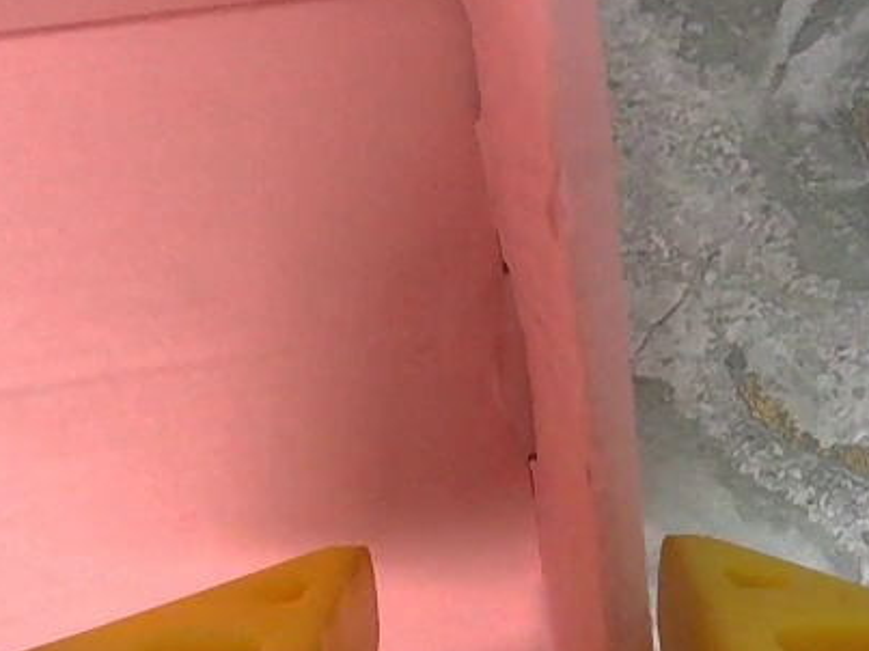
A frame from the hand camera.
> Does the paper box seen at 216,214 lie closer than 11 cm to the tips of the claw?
yes
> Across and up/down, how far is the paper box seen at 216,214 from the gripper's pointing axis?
left 3.7 cm and up 3.3 cm
